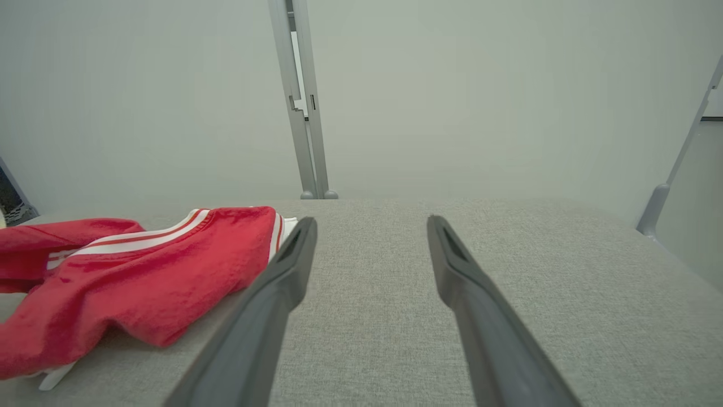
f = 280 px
- Can you tell how far the spot at (326, 269) is from the camera in mm? Tell me briefly.
- 303mm from the camera.
- whats closer to the camera the spot at (643, 113) or the spot at (109, 341)
Tell me briefly.
- the spot at (109, 341)
- Quick one: depth of the spot at (608, 102) in mm? Tell me briefly.
- I'd estimate 652mm.
- depth of the spot at (316, 190)
Give it in mm. Tell me briefly.
- Approximately 806mm.
